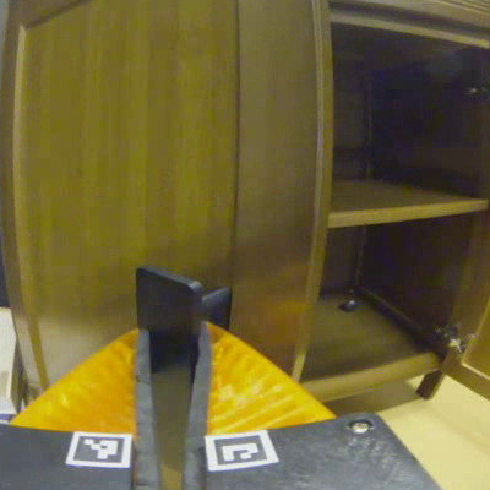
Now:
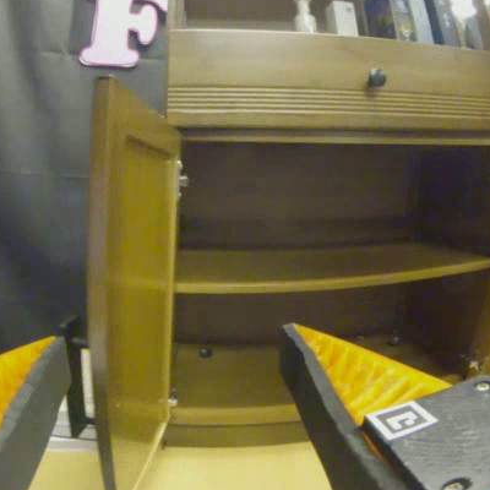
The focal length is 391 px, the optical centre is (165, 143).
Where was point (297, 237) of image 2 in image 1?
hidden
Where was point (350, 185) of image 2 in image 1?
hidden
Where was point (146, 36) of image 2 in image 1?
out of view
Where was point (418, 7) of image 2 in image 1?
out of view
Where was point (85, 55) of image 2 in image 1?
out of view
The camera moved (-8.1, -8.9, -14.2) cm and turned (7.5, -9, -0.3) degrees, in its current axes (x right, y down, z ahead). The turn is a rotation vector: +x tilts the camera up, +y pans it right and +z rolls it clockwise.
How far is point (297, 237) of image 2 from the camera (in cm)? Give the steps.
Same point in image 1: hidden, so can't triangulate
Estimated depth ≈ 78.5 cm
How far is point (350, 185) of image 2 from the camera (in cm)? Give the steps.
Same point in image 1: hidden, so can't triangulate
Estimated depth ≈ 79.7 cm
